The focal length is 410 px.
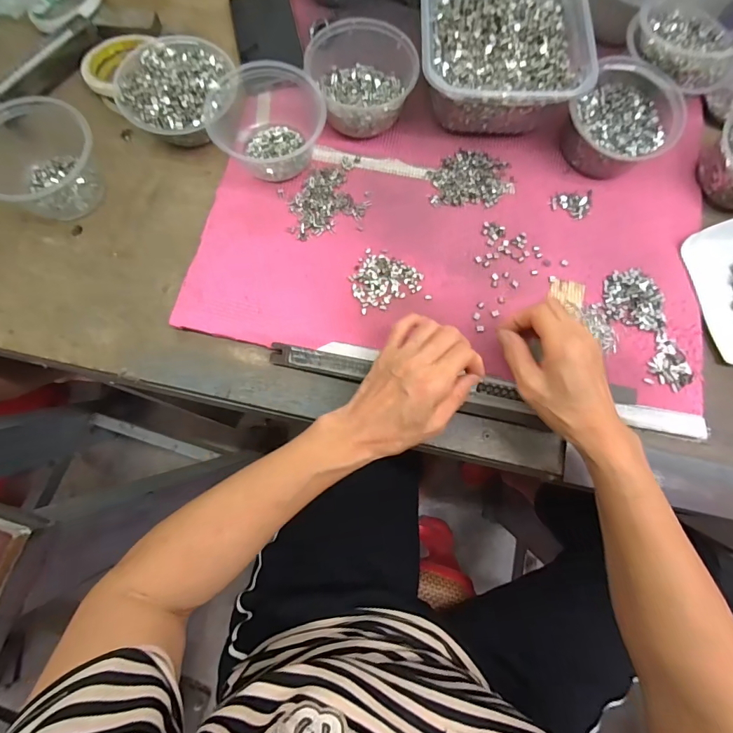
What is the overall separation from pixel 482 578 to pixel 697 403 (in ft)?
2.633

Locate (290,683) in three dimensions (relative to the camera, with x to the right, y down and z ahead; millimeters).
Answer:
(-47, 196, 252)

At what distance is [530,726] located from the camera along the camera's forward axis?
0.270 metres

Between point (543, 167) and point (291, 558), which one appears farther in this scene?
point (291, 558)

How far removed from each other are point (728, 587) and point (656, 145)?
0.800 meters

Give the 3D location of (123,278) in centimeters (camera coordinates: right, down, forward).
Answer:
(-24.8, -9.0, 41.8)

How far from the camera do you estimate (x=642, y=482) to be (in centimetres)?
30.8

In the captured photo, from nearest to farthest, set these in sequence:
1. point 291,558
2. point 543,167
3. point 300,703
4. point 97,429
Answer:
point 300,703 → point 543,167 → point 291,558 → point 97,429

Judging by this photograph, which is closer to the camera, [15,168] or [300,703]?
[300,703]

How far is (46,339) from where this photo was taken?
396 millimetres

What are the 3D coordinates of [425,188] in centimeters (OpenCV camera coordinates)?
(6.5, -19.6, 44.8)

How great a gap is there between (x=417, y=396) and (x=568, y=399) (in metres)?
0.115

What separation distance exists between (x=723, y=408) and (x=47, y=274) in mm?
689

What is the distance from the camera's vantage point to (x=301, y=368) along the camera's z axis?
39.4 cm

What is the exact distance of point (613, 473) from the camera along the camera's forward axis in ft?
1.000

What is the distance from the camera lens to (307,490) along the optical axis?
315 millimetres

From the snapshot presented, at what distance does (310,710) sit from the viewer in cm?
23.4

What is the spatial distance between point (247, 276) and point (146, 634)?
0.307 metres

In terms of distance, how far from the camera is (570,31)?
432 mm

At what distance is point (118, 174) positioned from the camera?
17.51 inches

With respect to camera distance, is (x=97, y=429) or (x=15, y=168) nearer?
(x=15, y=168)

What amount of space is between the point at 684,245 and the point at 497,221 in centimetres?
20.2

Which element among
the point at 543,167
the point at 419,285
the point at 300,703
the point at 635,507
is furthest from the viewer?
the point at 543,167
